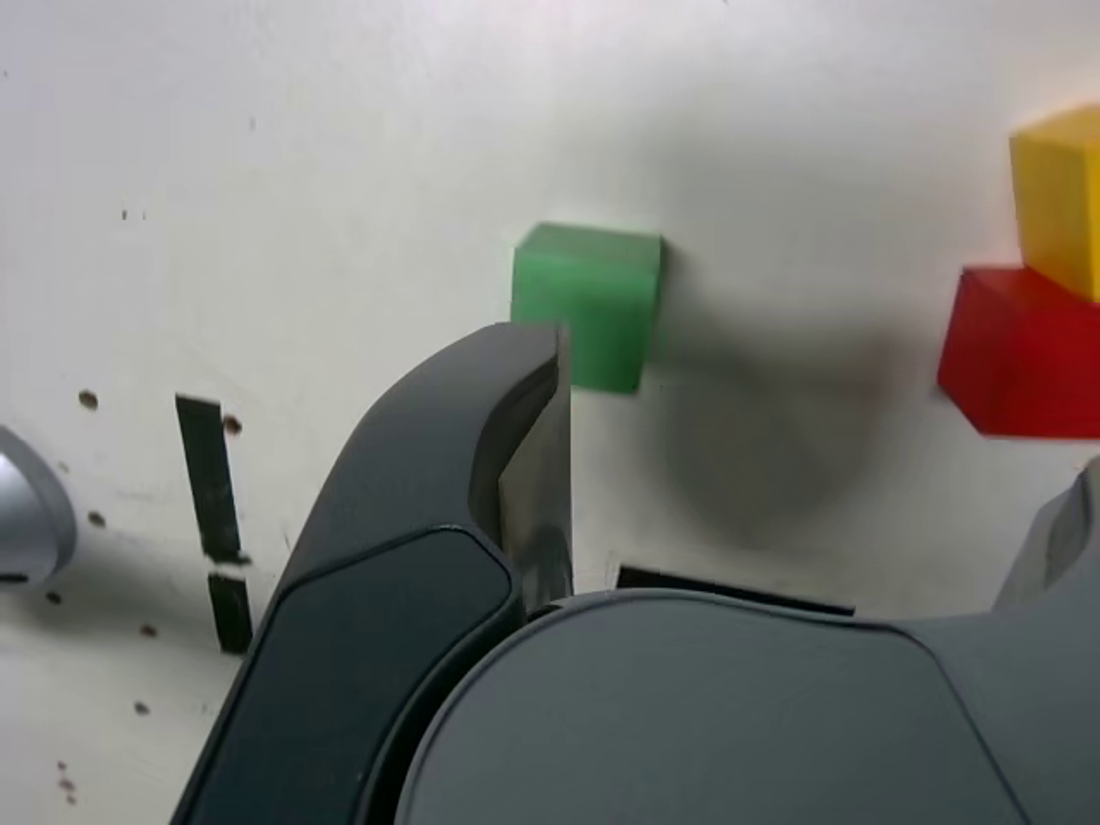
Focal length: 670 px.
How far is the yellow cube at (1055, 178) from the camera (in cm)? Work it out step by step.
Real span ≈ 4.2 cm
Opposite edges: (1055, 117), (1055, 281)
Span in the image = 281 - 117 = 164 px
Depth = focal length * real span / span in the image = 670 * 4.2 / 164 = 17.2 cm
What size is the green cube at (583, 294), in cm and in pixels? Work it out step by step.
Real span ≈ 4.8 cm
Opposite edges: (574, 383), (591, 229)
Span in the image = sqrt((591 - 574)^2 + (383 - 229)^2) = 155 px
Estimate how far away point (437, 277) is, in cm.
22.9
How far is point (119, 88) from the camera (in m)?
0.216
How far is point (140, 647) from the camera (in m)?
0.354
